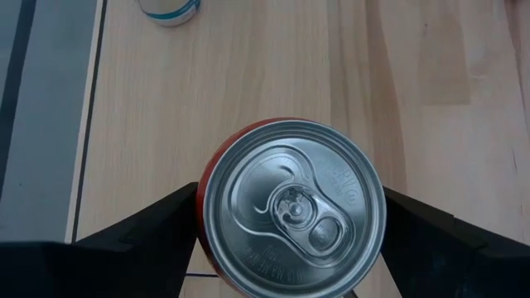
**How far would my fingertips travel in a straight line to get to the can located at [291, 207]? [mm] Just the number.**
27

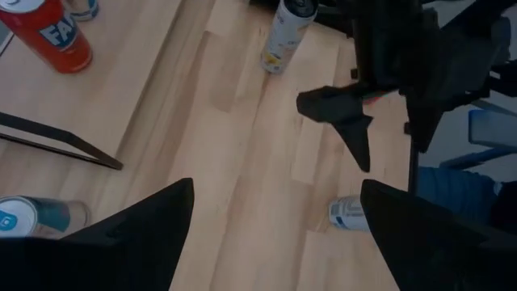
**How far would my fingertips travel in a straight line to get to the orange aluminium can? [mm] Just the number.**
354

